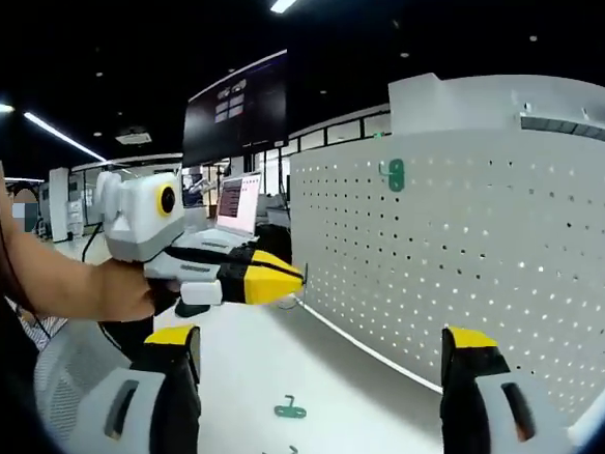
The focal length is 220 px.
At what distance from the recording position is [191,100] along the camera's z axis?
825 mm

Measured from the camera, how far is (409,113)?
234.4 centimetres

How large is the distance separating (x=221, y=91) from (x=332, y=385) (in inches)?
38.25

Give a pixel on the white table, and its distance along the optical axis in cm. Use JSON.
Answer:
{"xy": [314, 372], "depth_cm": 31.2}

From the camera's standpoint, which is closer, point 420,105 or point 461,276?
point 461,276

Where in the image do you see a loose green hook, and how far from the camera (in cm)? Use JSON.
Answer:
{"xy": [289, 409], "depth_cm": 22.0}

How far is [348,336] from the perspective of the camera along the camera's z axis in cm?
40.1

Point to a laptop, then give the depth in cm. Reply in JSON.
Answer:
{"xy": [236, 203], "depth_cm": 86.4}

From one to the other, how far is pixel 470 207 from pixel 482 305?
4.63 inches

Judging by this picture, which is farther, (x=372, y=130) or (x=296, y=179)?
(x=372, y=130)

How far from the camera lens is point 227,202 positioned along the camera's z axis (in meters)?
0.926

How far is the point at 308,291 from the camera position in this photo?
19.96 inches

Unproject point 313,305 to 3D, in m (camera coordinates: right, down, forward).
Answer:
(0.024, 0.186, 0.497)

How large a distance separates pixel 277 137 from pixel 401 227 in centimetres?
47.0

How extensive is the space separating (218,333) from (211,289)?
34.8 cm

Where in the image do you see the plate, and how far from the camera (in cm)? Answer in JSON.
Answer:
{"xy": [470, 274], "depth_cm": 19.6}

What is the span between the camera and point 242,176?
854 mm

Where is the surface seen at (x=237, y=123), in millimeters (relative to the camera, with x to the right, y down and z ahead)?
(-230, -357, 681)

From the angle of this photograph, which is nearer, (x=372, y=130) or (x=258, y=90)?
(x=258, y=90)

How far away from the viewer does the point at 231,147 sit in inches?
28.07

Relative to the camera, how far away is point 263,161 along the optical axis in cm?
560.3
